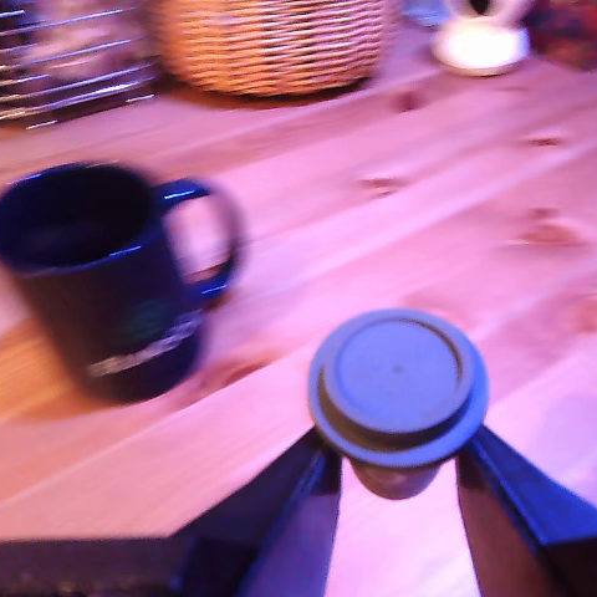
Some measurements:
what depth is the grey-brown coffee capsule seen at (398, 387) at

10.2 centimeters

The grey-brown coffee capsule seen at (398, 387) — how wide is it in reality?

3.4 centimeters

